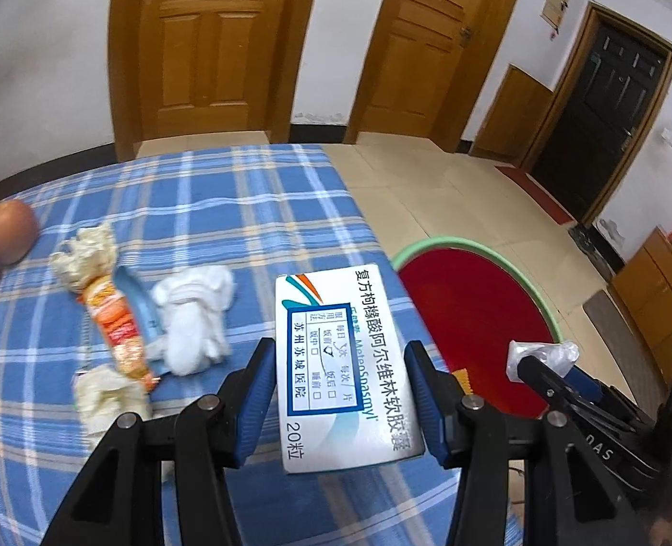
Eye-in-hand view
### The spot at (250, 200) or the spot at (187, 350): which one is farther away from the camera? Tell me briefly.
It would be the spot at (250, 200).

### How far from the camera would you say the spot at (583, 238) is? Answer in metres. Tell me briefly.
It's about 1.64 meters away.

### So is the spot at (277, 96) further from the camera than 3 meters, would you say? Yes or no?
no

